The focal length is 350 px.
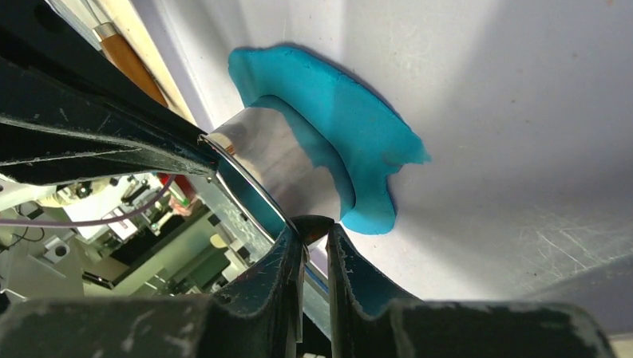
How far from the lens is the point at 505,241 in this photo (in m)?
0.095

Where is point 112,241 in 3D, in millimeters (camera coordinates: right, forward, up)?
(-2353, 4019, -730)

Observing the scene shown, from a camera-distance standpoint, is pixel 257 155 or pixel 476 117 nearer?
pixel 476 117

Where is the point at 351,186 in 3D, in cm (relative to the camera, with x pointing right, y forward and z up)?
(1.4, 14.0, -0.3)

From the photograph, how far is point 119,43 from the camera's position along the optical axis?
0.321 metres

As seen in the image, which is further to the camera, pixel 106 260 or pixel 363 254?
pixel 106 260

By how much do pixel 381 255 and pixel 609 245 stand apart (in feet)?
0.390

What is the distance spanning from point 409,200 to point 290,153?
0.151 ft

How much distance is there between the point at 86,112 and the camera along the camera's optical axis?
11.7 centimetres

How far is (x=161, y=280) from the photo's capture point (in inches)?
170.76

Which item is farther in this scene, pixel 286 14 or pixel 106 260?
pixel 106 260

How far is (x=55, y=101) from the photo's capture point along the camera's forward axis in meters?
0.110

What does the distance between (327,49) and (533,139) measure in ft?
0.194

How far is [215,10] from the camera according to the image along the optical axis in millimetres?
137

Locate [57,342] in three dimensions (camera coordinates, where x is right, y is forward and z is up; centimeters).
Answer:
(-2.4, 3.2, -1.5)

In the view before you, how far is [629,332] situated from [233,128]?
0.441ft

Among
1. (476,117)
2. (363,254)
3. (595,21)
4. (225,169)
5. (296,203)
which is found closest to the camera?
(595,21)

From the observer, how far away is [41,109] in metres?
0.107

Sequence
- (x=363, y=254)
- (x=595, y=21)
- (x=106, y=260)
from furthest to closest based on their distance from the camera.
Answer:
1. (x=106, y=260)
2. (x=363, y=254)
3. (x=595, y=21)

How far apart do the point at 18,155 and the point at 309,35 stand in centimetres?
11.8

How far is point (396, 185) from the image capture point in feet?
0.397

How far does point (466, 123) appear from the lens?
78 millimetres

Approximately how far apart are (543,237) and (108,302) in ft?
0.298
